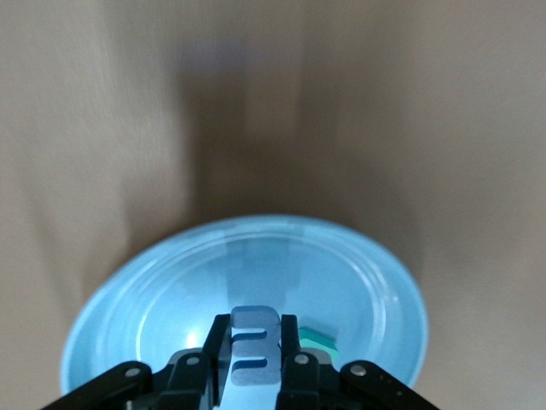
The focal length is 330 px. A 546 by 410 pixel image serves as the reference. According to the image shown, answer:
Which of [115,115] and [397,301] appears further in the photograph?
[397,301]

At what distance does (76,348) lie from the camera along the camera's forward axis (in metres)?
0.158

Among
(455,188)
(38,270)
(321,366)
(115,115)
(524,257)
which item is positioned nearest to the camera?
(321,366)

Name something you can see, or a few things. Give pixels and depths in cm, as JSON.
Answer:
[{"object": "blue plate", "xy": [129, 300], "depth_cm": 16.7}]

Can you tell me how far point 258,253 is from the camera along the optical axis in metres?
0.171

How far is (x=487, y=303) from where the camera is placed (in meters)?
0.223

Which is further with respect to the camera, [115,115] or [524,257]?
[524,257]

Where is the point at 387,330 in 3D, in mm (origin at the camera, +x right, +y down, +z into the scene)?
(68, 74, 200)

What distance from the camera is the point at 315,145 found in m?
0.161

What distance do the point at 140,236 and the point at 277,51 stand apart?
4.27 inches

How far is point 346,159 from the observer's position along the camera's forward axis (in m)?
0.167

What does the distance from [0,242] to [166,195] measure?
0.080 meters

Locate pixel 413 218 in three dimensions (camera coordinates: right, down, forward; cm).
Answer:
(7.8, 0.5, 18.7)

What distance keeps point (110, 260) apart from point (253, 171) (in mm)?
86

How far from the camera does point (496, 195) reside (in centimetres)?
19.1

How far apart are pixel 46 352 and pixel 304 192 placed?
166mm

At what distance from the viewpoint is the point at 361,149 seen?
16.6 cm

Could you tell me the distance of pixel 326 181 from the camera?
16.9cm
